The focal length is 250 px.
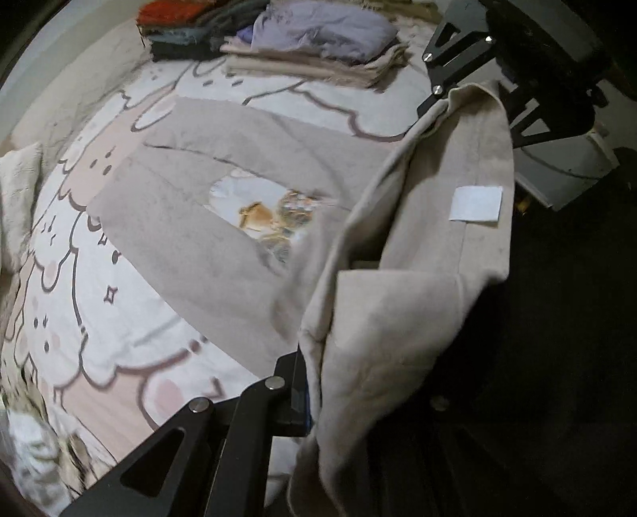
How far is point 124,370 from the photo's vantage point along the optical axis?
0.738 ft

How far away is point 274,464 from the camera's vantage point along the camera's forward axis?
0.636ft

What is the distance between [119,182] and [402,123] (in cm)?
47.0

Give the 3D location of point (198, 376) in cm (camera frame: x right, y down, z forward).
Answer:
(-12.5, 11.2, 22.3)

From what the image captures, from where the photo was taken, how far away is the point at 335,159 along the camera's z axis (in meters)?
0.28

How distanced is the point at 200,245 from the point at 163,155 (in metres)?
0.20

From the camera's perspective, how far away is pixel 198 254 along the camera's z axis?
256mm

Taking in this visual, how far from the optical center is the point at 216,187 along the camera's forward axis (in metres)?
0.28

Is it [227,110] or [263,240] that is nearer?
[263,240]

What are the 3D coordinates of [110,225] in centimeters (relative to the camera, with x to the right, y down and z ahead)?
(-32.3, -7.3, 28.0)

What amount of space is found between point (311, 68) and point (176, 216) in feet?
1.09

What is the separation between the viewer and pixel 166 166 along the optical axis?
0.30 meters

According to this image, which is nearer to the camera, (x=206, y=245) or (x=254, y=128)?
(x=206, y=245)

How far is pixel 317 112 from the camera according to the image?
30.6cm

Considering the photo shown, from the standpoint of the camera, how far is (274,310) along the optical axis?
0.23m

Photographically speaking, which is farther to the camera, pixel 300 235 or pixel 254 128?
pixel 254 128

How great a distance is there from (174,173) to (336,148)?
0.764 feet

